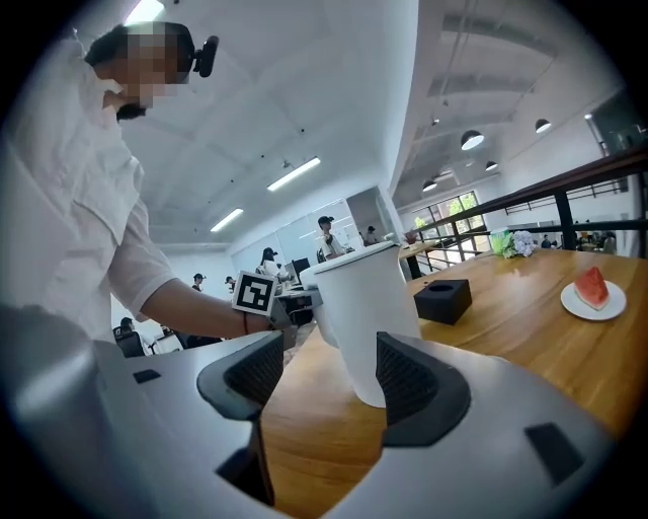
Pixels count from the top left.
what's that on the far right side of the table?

it's a slice of watermelon on a white plate.

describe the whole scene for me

this is a wide fisheye view of a bright indoor space with white walls and ceiling lights, seen over a gripper's two dark, ridged jaws. a person in a white shirt and dark cap stands on the left by a wooden table with a few items on it. more people are in the background, and a dark railing runs along the right side.

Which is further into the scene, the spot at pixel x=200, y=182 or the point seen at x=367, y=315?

spot at pixel x=200, y=182

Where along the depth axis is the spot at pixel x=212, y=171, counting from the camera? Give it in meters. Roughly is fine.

2.8

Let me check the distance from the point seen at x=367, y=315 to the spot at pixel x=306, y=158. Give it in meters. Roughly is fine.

4.3

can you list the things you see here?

there's a white lidded container, a black box, a plate with a red slice of fruit, a bunch of pale flowers or something like it, a wooden table, a dark railing and several people.

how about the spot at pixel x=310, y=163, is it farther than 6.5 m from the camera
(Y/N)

N

